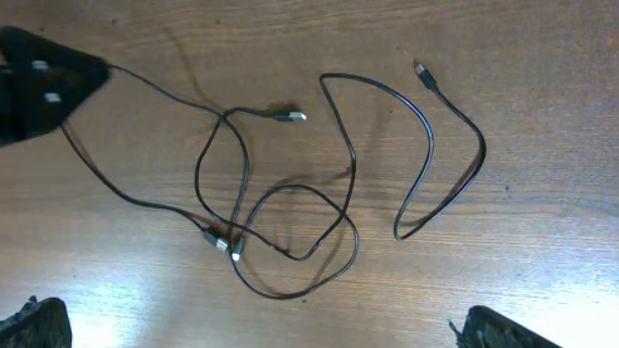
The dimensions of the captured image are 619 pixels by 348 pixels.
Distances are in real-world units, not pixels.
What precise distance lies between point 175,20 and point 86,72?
0.17 meters

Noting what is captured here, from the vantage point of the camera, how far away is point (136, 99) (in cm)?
43.5

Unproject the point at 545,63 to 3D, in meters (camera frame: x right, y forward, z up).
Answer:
(0.191, 0.351, 0.090)

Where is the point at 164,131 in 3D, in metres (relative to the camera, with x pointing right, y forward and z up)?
(-0.159, 0.432, 0.047)

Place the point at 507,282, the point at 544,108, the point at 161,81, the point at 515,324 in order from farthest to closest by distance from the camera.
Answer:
the point at 161,81 > the point at 507,282 > the point at 544,108 > the point at 515,324

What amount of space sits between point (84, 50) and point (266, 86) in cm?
22.3

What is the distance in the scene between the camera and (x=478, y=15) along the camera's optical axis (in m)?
0.36

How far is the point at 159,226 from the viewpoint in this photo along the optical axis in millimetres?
448

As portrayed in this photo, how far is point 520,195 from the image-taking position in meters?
0.37

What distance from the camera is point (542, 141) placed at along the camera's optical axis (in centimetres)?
35.8

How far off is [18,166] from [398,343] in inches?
19.44

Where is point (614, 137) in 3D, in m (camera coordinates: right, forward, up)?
(0.241, 0.348, 0.029)

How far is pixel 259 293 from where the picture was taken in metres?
0.43

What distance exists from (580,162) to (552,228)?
2.29 inches

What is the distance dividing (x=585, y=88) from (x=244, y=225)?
0.32m

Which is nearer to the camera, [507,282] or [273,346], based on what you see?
[507,282]

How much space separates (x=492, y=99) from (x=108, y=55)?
392mm

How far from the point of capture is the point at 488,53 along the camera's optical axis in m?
0.36

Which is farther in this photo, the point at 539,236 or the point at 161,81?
the point at 161,81

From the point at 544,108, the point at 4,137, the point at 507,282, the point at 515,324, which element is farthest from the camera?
the point at 507,282

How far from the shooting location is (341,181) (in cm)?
39.8

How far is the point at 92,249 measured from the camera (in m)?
0.47

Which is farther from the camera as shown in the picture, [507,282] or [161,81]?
[161,81]
